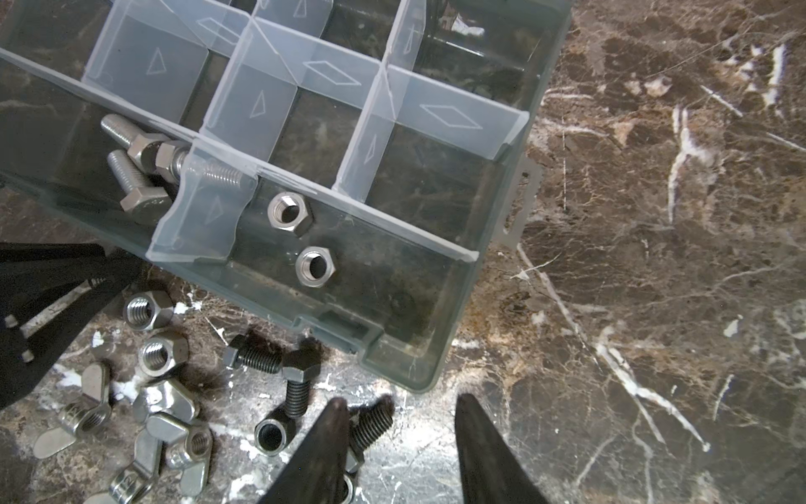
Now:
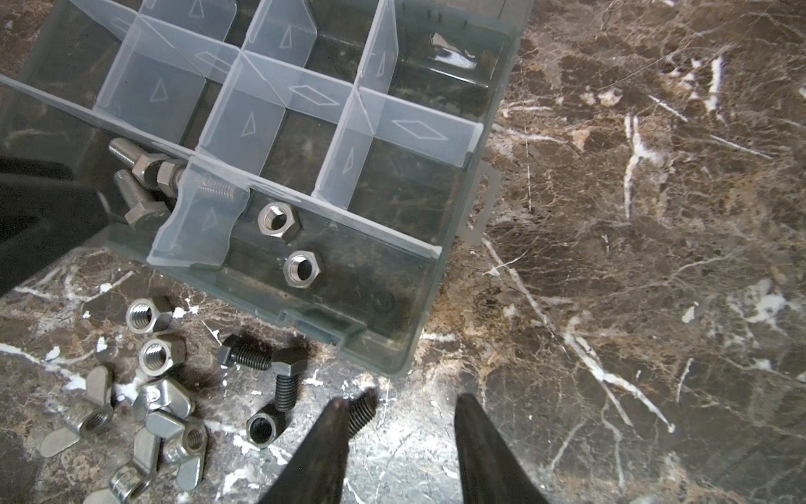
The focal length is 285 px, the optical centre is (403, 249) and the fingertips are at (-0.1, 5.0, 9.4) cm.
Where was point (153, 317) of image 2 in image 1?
[153, 313]
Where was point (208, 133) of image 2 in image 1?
[214, 113]
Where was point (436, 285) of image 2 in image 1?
[468, 292]
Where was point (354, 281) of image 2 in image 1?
[370, 281]
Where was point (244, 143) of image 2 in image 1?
[252, 124]
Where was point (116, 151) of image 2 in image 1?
[109, 129]
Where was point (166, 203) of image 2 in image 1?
[166, 189]
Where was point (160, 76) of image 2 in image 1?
[157, 45]
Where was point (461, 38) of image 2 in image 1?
[498, 12]
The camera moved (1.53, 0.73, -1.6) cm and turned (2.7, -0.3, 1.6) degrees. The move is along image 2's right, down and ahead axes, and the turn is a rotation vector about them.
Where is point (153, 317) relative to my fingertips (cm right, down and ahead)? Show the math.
Match in image 1: (153, 313)
Lens distortion: small
With the camera's turn undone = (153, 313) rotated by (-2.7, 0.3, -1.6) degrees = (155, 334)
Shift in y = 334 − 317 = 17 px
Pixels from centre = 334 − 249 = 85 px
Depth = (focal length × move down − pixels from centre × move ahead) ÷ shift = (285 × 0.73 − 85 × (-1.6)) ÷ 17 = (208.05 − (-136)) ÷ 17 = 344.05 ÷ 17 = 20.2 cm
Right of the camera ≈ -17.8 cm
Down from the camera ≈ 4.6 cm
From the fingertips = (right, down, depth) − fingertips = (-17.8, 4.6, 20.2) − (-0.1, 5.0, 9.4) = (-17.7, -0.4, 10.8) cm
If I closed now, would that point be between the fingertips? no
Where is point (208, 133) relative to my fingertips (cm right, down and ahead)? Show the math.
Match in image 1: (214, 113)
Lens distortion: small
With the camera's turn undone = (214, 113) rotated by (-2.7, 0.3, -1.6) degrees = (217, 135)
Shift in x = 217 − 208 = 9 px, too small to triangulate
Estimated depth ≈ 16.0 cm
Right of the camera ≈ -11.0 cm
Down from the camera ≈ -6.1 cm
From the fingertips = (right, down, depth) − fingertips = (-11.0, -6.1, 16.0) − (-0.1, 5.0, 9.4) = (-10.9, -11.1, 6.6) cm
If I closed now, would that point be between the fingertips? no
